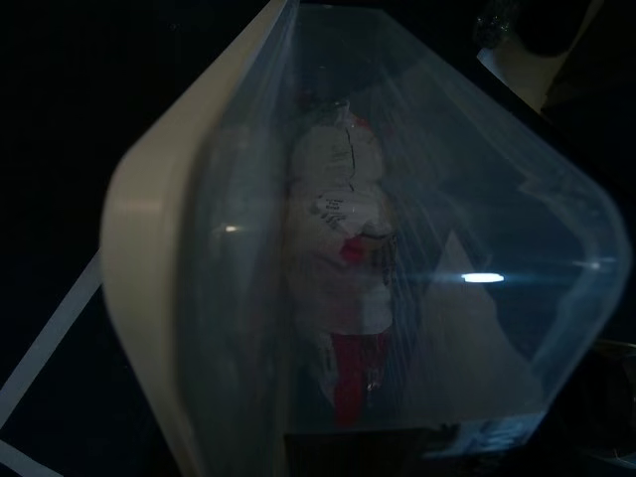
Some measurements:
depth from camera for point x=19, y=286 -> 53.3 cm
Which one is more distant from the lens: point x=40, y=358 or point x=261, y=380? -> point x=40, y=358
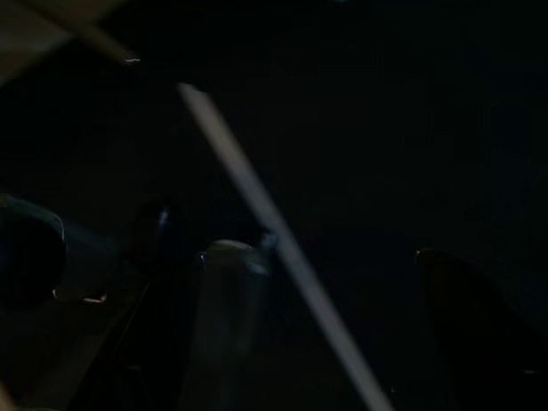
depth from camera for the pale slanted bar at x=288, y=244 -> 58.1 cm
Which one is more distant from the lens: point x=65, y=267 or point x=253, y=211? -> point x=253, y=211
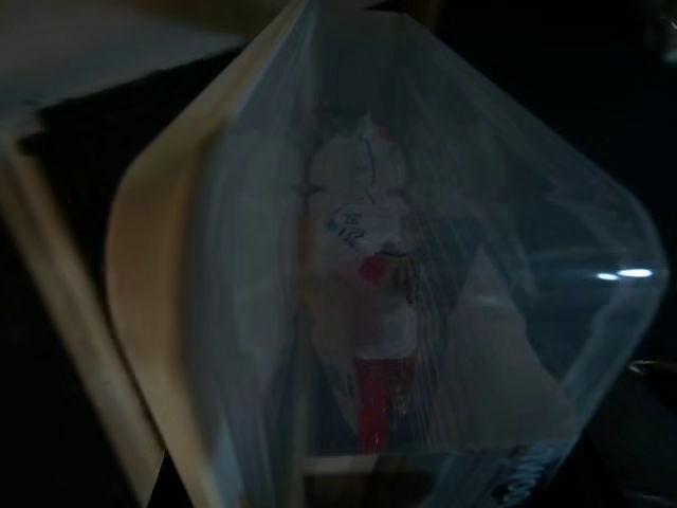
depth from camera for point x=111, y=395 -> 57.1 cm
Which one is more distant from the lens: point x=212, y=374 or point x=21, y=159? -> point x=21, y=159
